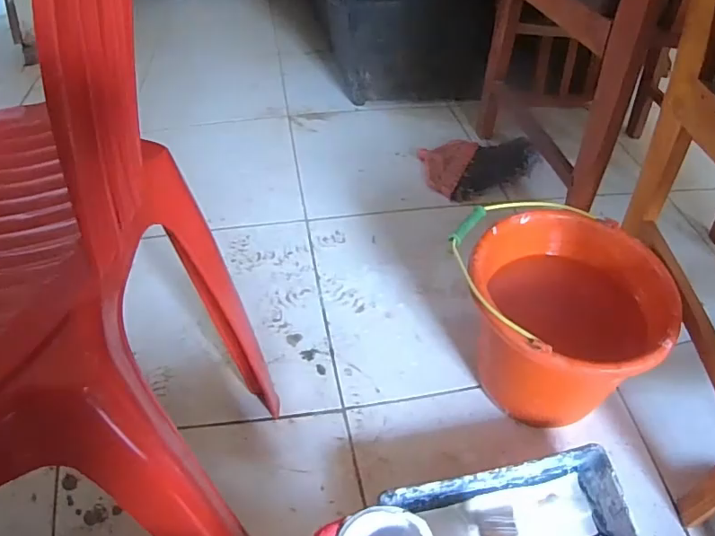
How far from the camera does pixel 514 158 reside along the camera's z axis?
112.5 cm

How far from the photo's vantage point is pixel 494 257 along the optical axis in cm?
66.0

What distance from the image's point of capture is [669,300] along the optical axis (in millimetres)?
625

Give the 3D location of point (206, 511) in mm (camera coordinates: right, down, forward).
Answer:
(-111, 176, 365)

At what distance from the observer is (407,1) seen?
109.6 centimetres

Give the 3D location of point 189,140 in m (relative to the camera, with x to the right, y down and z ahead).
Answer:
(-0.385, -0.290, 1.206)

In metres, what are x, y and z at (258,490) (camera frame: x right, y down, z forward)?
(-0.122, 0.269, 0.627)

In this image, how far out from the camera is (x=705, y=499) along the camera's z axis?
54.0 centimetres

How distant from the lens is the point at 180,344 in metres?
0.78

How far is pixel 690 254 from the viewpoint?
3.266 ft

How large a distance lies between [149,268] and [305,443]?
411 mm

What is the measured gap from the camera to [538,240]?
0.68 metres

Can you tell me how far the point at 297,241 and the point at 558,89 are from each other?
2.701 ft

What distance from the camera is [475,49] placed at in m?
1.18

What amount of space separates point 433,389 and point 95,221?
1.837 feet

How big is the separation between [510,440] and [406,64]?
874 mm
